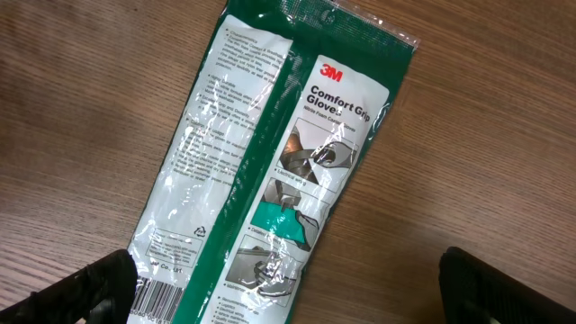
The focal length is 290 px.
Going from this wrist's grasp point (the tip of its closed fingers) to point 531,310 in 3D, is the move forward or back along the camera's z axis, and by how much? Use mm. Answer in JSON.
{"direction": "back", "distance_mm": 34}

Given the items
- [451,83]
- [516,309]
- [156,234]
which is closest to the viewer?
[516,309]

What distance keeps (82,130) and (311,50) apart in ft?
0.576

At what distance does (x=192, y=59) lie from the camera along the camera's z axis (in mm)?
212

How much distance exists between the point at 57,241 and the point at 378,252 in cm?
24.8

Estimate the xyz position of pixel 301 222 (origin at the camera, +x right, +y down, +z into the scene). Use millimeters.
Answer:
(9, 44, 216)

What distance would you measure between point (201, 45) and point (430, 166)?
0.661 ft

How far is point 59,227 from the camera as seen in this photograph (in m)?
0.215

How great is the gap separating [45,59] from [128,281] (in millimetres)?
202

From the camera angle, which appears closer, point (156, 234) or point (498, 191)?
point (156, 234)

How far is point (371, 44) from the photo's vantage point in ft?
0.718

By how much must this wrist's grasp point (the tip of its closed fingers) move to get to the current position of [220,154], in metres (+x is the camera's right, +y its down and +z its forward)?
(-0.048, -0.039, 0.113)

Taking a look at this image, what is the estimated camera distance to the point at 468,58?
0.231m

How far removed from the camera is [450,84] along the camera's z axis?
23.2cm

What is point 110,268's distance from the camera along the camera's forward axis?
79mm

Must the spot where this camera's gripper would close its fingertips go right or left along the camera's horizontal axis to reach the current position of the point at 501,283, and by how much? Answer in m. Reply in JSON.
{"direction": "right", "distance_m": 0.051}

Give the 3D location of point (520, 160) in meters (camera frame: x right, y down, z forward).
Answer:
(0.194, -0.001, 0.243)

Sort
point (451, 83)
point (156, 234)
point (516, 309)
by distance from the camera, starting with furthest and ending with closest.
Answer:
point (451, 83) → point (156, 234) → point (516, 309)

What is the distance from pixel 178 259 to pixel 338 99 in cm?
16.5

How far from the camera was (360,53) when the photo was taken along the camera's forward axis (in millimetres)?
216

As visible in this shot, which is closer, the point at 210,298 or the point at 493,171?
the point at 210,298

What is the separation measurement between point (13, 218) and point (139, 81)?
136mm

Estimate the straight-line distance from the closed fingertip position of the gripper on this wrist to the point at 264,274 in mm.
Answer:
135

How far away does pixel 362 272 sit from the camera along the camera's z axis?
24.0 cm

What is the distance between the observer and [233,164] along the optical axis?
20.9cm

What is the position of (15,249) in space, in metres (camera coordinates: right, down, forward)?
(-0.203, 0.065, 0.214)
